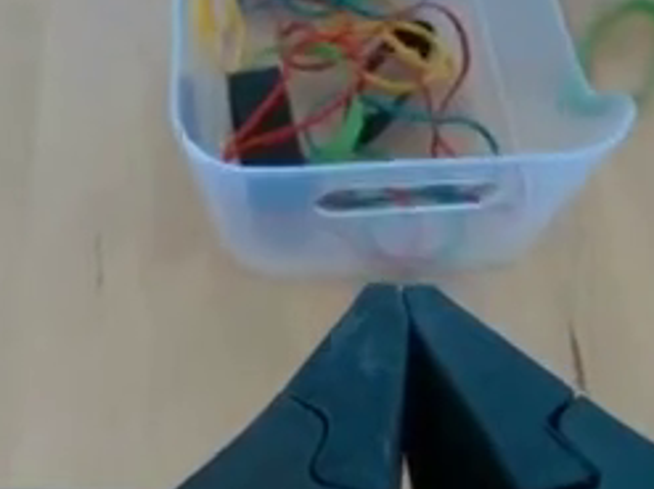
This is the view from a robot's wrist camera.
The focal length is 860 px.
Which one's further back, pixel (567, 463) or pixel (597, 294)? Pixel (597, 294).
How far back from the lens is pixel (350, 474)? Roughly 6.2 cm.
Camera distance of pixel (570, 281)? Roughly 31.5 cm.
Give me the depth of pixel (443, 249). Roughly 30.3 cm.
